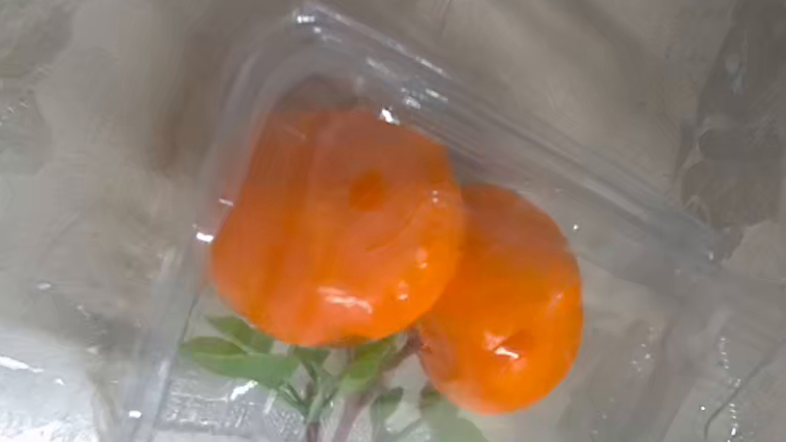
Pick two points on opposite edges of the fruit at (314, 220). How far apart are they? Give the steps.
Physical size: about 5.8 cm
Endpoints: (238, 189), (452, 278)
Size in the image = sqrt((452 - 238)^2 + (278 - 189)^2) = 232 px
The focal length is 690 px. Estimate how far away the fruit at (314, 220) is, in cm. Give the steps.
Distance from the camera = focal length * physical size / size in the image = 690 * 5.8 / 232 = 17.2 cm
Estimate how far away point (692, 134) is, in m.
0.275
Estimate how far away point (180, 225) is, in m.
0.185
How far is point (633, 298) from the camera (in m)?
0.301
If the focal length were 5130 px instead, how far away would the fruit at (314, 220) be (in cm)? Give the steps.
Distance from the camera = focal length * physical size / size in the image = 5130 * 5.8 / 232 = 128.2 cm
